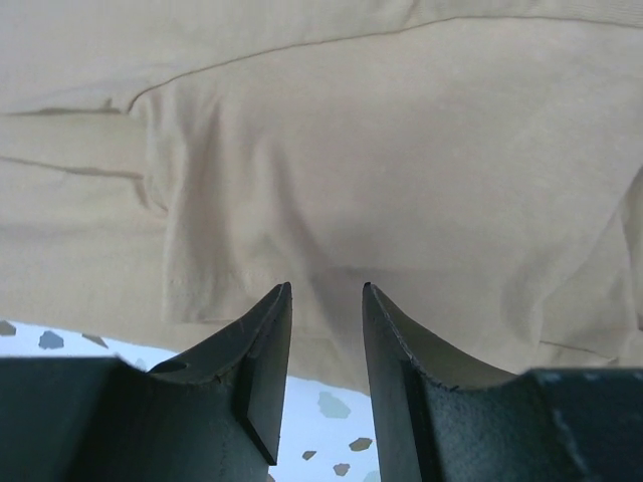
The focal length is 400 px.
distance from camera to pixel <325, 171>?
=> 174mm
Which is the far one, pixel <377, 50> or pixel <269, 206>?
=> pixel <269, 206>
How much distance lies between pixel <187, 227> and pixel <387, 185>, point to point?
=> 90mm
